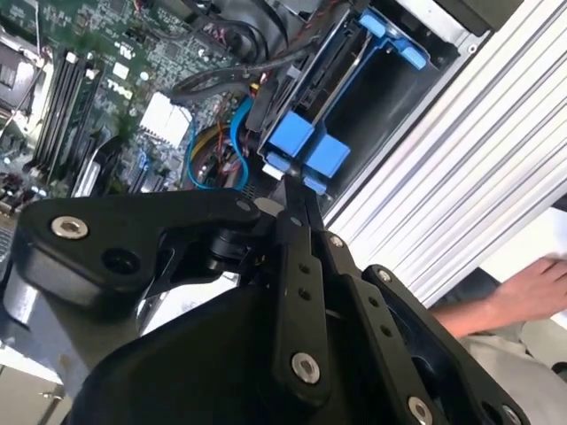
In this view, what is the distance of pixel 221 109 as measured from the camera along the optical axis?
0.365m

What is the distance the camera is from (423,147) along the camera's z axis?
15.68 inches

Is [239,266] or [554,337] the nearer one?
[239,266]

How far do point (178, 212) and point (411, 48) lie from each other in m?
0.182

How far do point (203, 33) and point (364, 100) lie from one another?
164 mm

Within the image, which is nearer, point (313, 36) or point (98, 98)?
point (313, 36)

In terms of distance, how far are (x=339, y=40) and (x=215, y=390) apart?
21.6 cm

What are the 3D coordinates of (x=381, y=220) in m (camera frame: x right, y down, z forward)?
(0.126, 0.012, 0.447)

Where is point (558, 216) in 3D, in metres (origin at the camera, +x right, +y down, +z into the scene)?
(0.427, 0.009, 0.537)

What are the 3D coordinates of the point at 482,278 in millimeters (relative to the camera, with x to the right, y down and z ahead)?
(366, 124, 636)

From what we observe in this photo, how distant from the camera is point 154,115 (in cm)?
36.6

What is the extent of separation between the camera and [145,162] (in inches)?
15.61

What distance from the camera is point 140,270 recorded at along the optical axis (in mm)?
72

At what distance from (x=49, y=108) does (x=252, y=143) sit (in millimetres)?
235

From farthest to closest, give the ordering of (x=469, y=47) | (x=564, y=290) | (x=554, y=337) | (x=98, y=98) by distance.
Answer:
1. (x=554, y=337)
2. (x=564, y=290)
3. (x=98, y=98)
4. (x=469, y=47)

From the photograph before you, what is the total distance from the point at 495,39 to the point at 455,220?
0.208 meters

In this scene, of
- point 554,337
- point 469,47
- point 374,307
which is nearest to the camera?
point 374,307

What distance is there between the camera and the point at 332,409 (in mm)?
68

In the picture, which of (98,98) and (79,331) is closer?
(79,331)

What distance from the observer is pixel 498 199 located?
427 mm

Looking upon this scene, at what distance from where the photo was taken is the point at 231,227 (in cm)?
10.6

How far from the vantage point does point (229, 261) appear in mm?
111

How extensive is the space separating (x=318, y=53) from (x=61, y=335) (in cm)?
21.4
